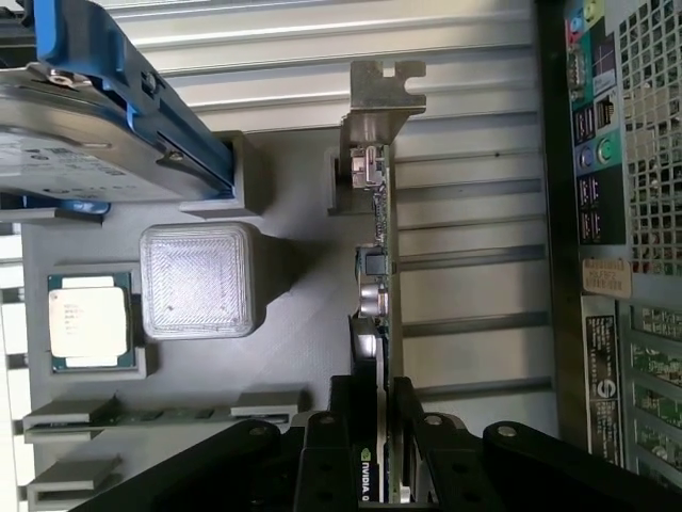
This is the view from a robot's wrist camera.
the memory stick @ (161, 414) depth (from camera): 24 cm
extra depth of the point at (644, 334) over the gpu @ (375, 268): 5 cm
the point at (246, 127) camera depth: 24 cm
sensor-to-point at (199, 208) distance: 21 cm
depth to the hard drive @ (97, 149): 14 cm
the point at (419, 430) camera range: 11 cm
